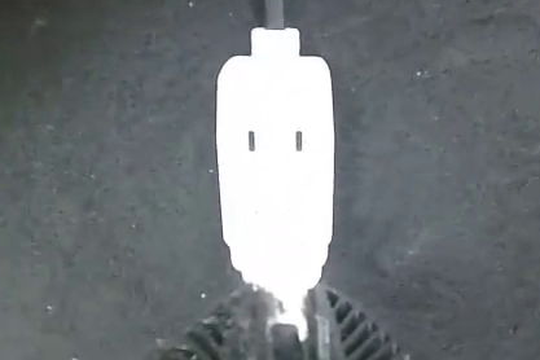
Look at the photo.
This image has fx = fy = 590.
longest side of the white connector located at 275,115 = 6 cm.
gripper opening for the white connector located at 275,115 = 3 cm.
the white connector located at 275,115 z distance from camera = 14 cm.
